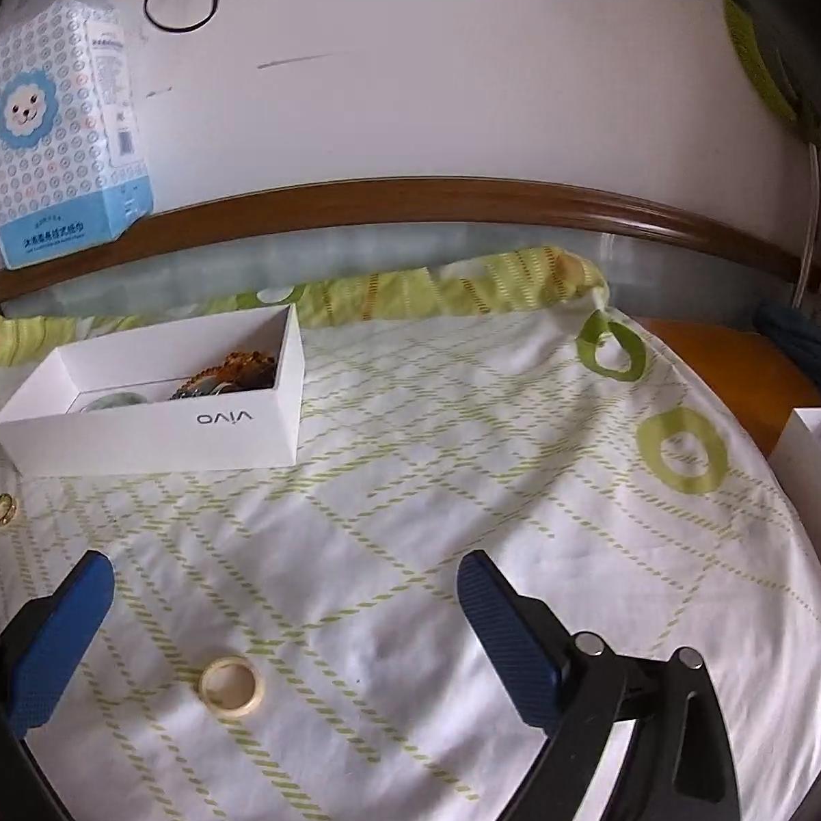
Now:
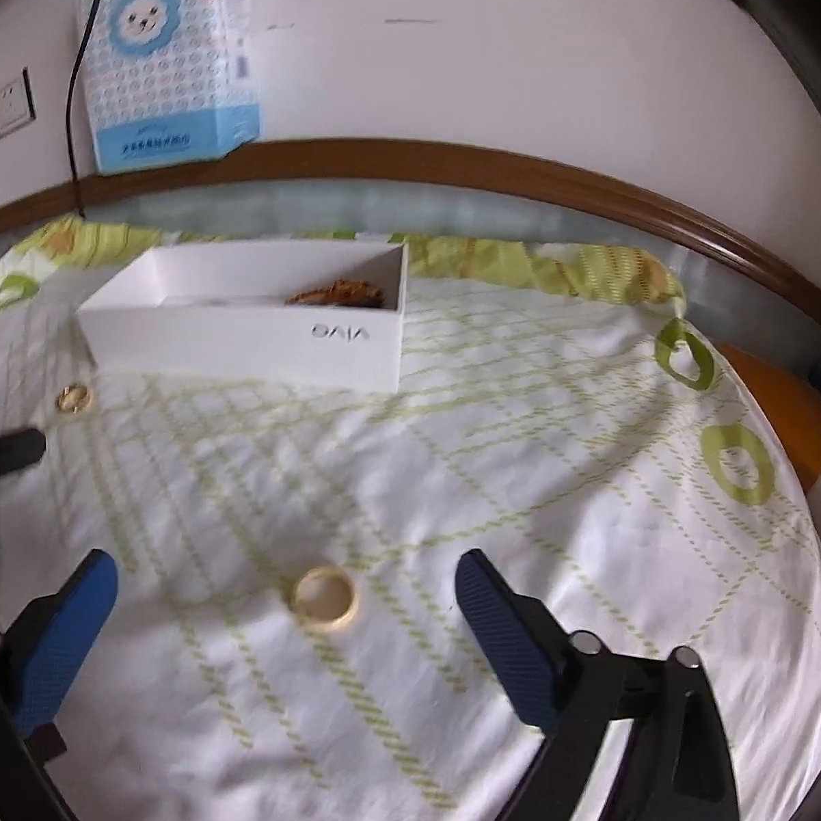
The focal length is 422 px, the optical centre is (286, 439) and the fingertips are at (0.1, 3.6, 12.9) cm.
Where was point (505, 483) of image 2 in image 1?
[411, 541]
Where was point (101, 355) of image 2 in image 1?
[22, 463]
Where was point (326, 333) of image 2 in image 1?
[211, 421]
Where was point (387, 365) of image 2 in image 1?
[280, 438]
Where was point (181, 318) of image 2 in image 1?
[83, 422]
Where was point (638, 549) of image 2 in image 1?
[567, 583]
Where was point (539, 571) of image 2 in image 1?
[450, 629]
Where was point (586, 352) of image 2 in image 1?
[500, 373]
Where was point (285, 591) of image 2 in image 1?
[194, 683]
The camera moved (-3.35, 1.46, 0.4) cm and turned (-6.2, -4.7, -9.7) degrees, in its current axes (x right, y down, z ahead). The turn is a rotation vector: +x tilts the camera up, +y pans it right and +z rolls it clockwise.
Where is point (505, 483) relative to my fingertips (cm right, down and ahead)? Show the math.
Same point in image 1: (411, 541)
Lens distortion: too large to triangulate
Depth ≈ 15.8 cm
Right of the camera ≈ 9.1 cm
Down from the camera ≈ 1.8 cm
Offset = (right, down, depth) - fingertips = (9.1, 1.8, 15.8) - (0.1, 3.6, 12.9) = (9.0, -1.8, 2.9) cm
Between the fingers? no
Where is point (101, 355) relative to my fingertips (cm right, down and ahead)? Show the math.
Same point in image 1: (22, 463)
Lens distortion: too large to triangulate
Depth ≈ 24.0 cm
Right of the camera ≈ -11.5 cm
Down from the camera ≈ -5.2 cm
Offset = (right, down, depth) - fingertips = (-11.5, -5.2, 24.0) - (0.1, 3.6, 12.9) = (-11.6, -8.8, 11.1) cm
Between the fingers? no
